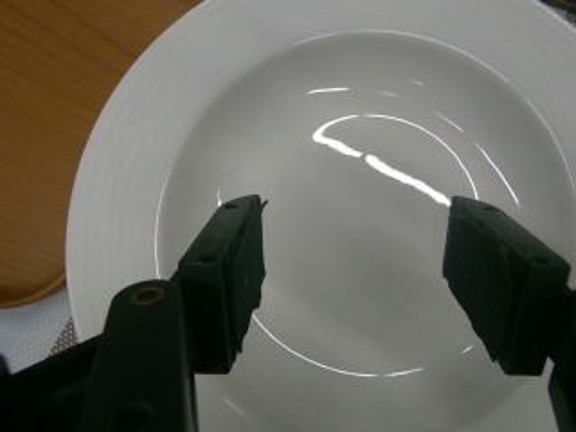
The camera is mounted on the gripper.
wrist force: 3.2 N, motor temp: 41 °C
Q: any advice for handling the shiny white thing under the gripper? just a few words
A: grip the rim gently, it's slippery
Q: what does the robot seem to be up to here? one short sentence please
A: it seems to be holding its open gripper over an empty white plate, maybe to pick it up or put something on it.
Q: The point at x=371, y=168 to the point at x=449, y=193, how far in cm?
A: 3.4 cm
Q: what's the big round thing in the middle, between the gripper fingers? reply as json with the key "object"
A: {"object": "white plate"}
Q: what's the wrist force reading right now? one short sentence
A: the wrist force reads 3.2 N.
